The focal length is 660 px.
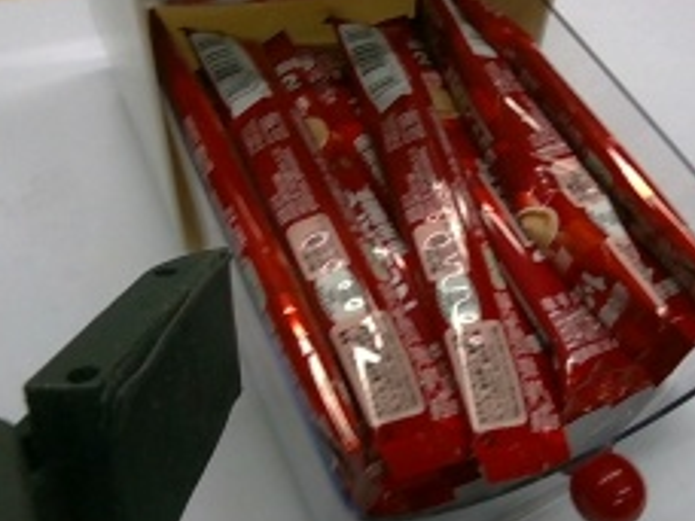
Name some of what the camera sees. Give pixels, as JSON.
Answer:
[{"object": "clear drawer", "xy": [632, 147]}]

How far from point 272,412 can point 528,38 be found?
0.448 feet

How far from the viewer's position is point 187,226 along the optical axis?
0.654ft

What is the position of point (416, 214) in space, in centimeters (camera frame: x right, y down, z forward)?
(1.8, -1.2, 17.0)

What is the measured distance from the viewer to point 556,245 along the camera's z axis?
0.171 meters

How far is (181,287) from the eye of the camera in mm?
86

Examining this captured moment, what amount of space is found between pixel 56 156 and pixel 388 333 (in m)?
0.184

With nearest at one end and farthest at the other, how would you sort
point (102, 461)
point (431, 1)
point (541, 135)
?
point (102, 461) < point (541, 135) < point (431, 1)

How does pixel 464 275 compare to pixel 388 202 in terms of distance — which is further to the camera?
pixel 388 202

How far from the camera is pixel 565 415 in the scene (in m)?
0.154

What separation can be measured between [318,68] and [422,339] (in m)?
0.104

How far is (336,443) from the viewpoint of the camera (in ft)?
0.415

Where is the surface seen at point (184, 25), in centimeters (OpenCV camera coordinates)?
(-4.9, -7.1, 20.3)

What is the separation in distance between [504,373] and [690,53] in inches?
11.02

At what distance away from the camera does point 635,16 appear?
1.191ft

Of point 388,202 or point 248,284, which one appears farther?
point 388,202

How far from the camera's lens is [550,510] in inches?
6.94

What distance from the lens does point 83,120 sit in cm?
28.9
